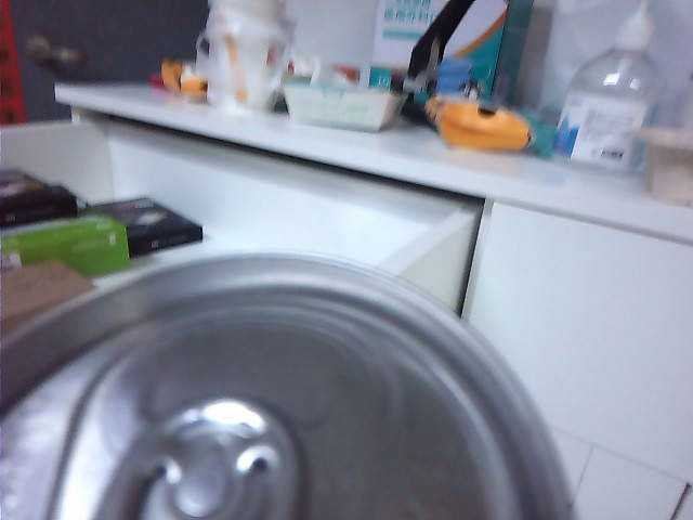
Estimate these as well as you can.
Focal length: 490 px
(1) Find the real distance, not the image one, between the spot at pixel <582, 181> and the spot at pixel <153, 121>. I need it in centimeters. Return JSON.
Solution: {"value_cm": 51.7}
(2) Using depth, how far is the spot at pixel <535, 86> from the spot at pixel <479, 219> in centimeters? Return JSON.
Solution: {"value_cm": 71.9}
(3) The spot at pixel <116, 113> and the spot at pixel <535, 86>: which of them is farther from the lens? Return JSON.
Solution: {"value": "spot at pixel <535, 86>"}
(4) Compute the depth of the spot at pixel <479, 219> in camera coordinates. I need it in centimeters. Return JSON.
Solution: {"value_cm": 43.7}
